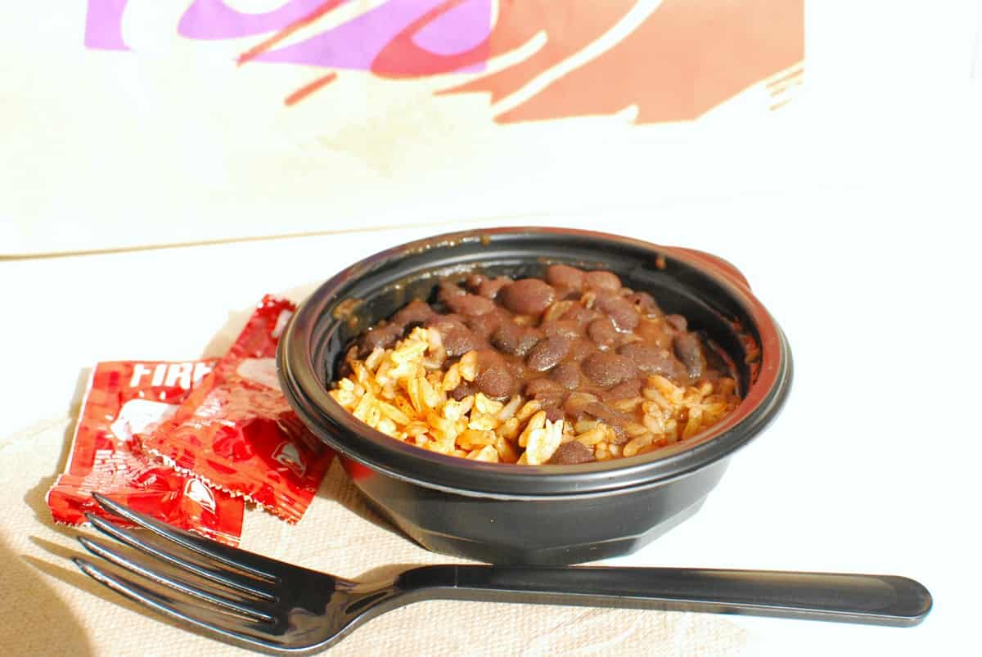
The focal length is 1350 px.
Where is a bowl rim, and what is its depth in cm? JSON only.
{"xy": [512, 474], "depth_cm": 25.5}
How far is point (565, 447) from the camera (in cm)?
27.6
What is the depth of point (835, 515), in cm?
30.5
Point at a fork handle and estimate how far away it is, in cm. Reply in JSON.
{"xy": [686, 592], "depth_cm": 26.6}
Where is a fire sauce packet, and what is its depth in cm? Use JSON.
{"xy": [246, 425], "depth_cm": 31.5}
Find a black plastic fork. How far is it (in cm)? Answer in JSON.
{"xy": [344, 607], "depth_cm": 27.0}
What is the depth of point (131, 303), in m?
0.375
